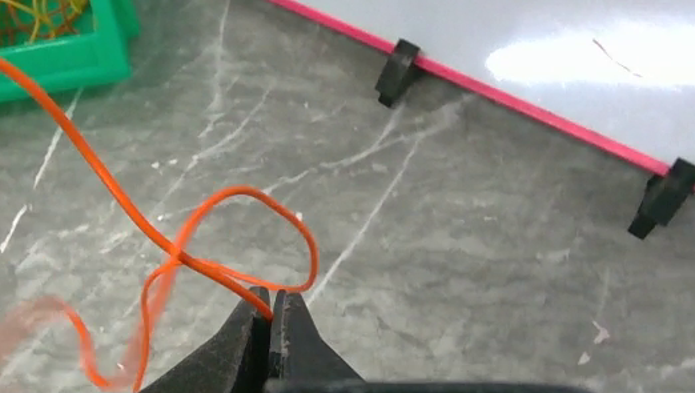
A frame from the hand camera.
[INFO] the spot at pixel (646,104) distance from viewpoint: 294 mm
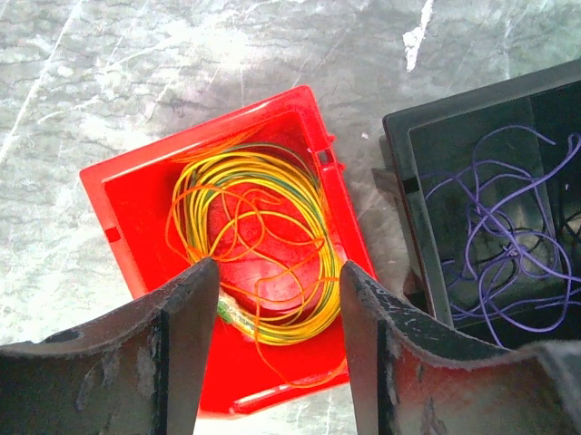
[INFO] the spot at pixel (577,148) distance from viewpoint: 199 mm
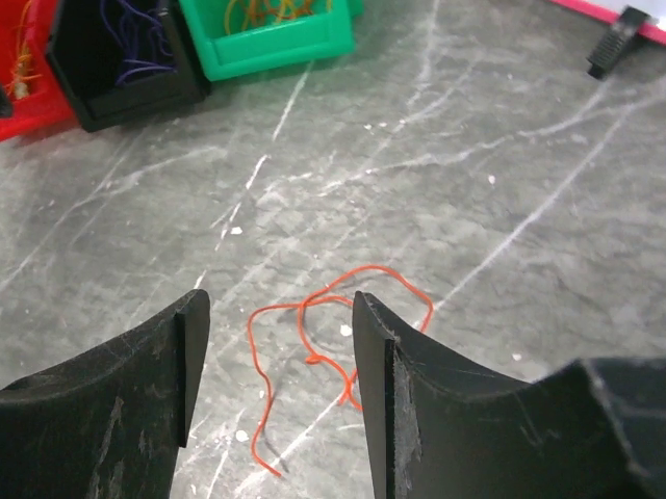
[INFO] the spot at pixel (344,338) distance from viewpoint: 285 mm
